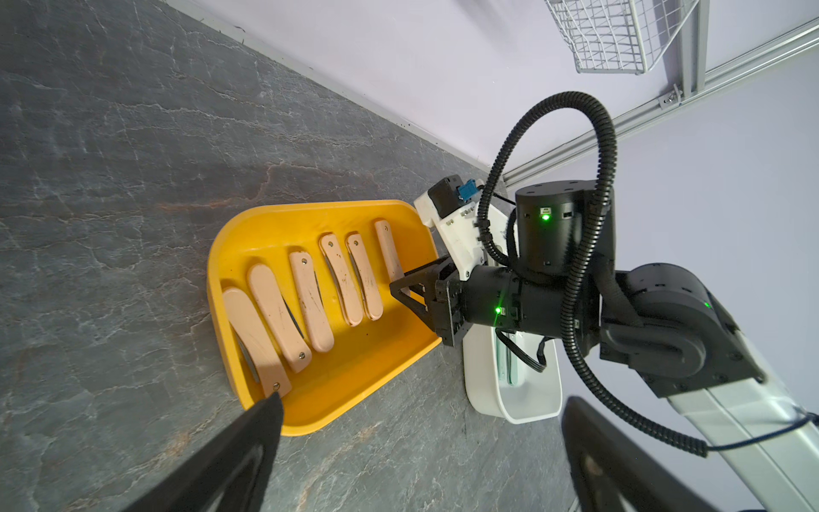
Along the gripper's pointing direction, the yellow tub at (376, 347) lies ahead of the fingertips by 0.188 meters.
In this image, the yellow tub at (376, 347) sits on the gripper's left.
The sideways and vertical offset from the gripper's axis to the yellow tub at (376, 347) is 0.041 meters to the left and 0.154 meters down.
